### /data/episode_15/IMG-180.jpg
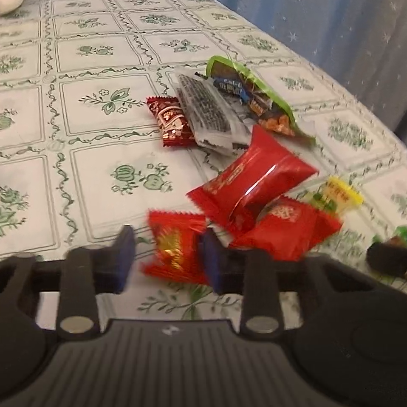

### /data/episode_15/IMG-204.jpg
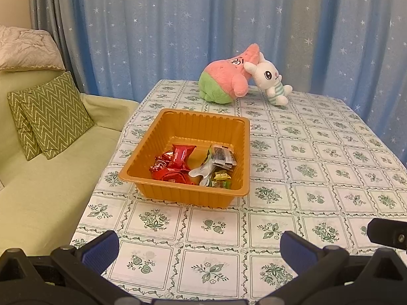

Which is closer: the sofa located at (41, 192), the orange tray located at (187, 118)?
The orange tray.
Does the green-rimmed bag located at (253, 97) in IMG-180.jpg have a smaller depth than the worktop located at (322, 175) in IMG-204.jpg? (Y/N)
Y.
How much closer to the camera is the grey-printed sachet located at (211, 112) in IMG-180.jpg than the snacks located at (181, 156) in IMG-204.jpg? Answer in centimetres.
27.8 centimeters.
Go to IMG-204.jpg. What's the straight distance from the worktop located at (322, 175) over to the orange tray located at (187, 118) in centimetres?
35.0 centimeters.
